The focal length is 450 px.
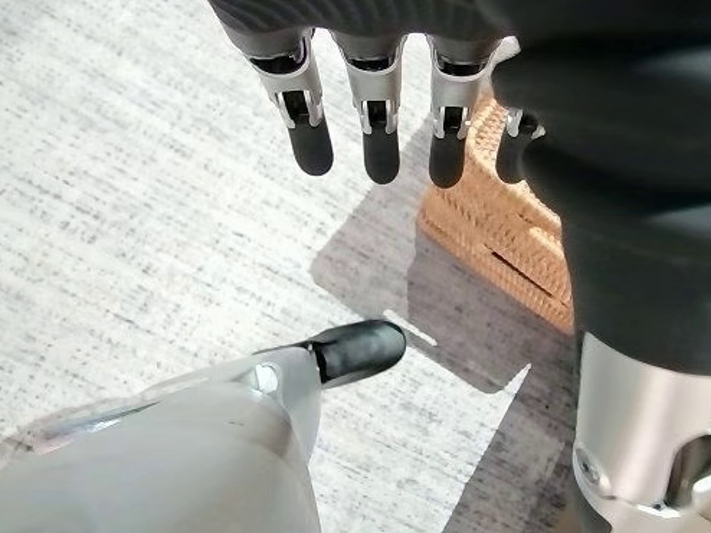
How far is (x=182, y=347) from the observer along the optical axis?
54.4 cm

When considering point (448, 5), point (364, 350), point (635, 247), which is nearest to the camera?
point (635, 247)

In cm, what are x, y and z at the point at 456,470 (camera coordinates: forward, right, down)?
(54.3, 12.6, 25.2)

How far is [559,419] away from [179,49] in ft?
2.222

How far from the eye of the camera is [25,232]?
1.812 ft

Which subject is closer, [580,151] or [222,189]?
[580,151]

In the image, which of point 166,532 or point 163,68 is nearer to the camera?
point 166,532

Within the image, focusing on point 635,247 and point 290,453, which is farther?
point 290,453

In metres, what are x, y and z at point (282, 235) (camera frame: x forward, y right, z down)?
(0.569, -0.088, -0.039)

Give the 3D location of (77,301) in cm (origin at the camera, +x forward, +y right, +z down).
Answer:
(54.5, -30.9, 4.0)

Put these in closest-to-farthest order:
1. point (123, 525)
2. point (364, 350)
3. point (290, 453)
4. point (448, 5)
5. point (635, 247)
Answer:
point (635, 247), point (448, 5), point (123, 525), point (290, 453), point (364, 350)

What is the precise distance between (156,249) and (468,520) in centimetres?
49.7

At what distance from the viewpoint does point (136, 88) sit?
58.4cm

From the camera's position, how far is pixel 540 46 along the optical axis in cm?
5.6

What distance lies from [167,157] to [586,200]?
23.22 inches

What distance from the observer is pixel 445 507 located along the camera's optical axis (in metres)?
0.537

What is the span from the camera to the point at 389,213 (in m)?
0.581

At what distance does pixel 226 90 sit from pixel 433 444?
513mm

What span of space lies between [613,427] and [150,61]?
0.659 meters

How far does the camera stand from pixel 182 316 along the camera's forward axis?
549 millimetres

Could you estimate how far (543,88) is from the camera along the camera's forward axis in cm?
5.6

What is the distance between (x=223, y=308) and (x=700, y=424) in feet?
1.752

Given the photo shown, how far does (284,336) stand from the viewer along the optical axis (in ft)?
1.809
